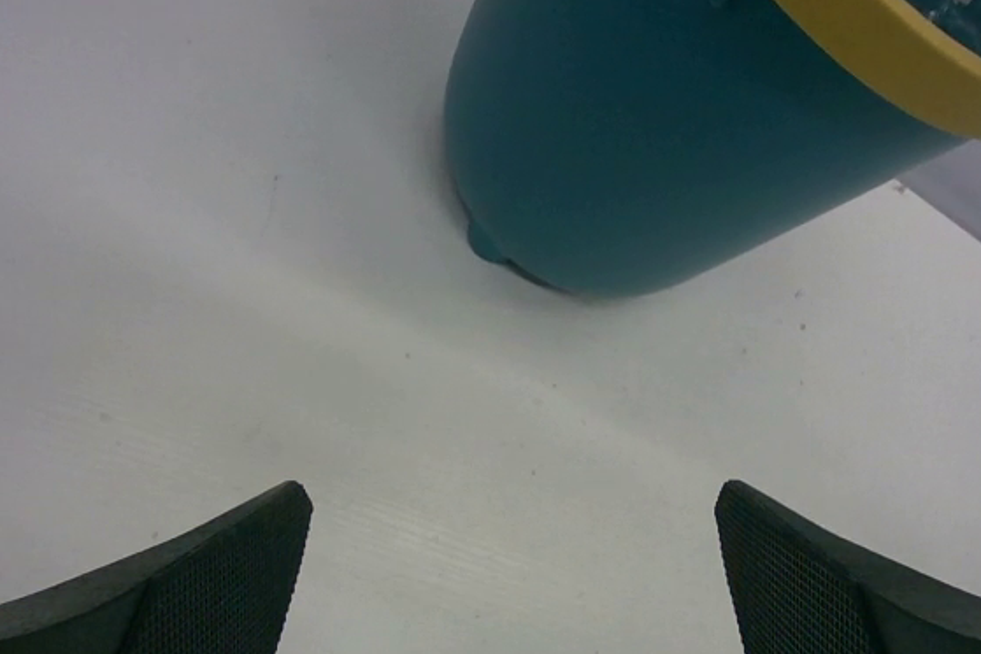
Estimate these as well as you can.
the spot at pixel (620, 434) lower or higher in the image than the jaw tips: higher
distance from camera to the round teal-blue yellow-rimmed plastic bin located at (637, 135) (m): 0.27
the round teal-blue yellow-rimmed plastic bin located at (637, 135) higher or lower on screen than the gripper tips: higher
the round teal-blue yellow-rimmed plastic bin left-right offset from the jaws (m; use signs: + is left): -0.05
